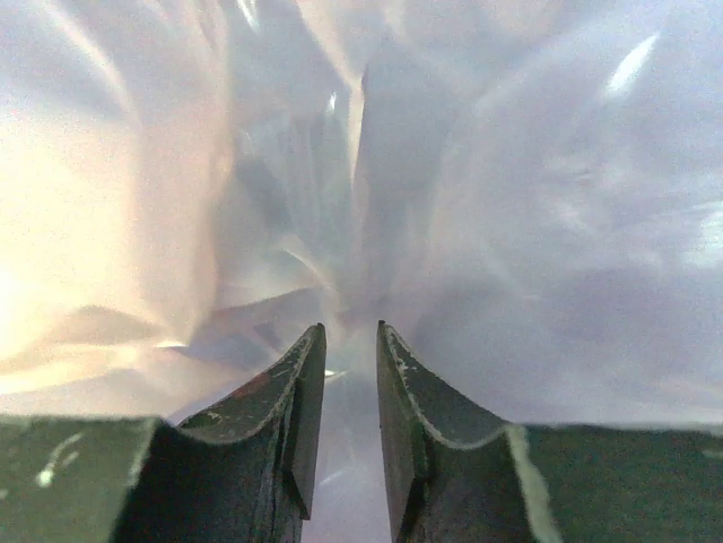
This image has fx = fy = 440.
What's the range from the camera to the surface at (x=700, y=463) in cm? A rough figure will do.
3
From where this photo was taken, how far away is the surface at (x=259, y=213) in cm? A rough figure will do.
18
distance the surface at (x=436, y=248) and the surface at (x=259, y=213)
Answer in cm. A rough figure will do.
7
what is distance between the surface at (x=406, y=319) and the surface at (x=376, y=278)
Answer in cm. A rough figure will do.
2
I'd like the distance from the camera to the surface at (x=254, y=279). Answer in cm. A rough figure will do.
18
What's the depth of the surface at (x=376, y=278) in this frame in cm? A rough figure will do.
18
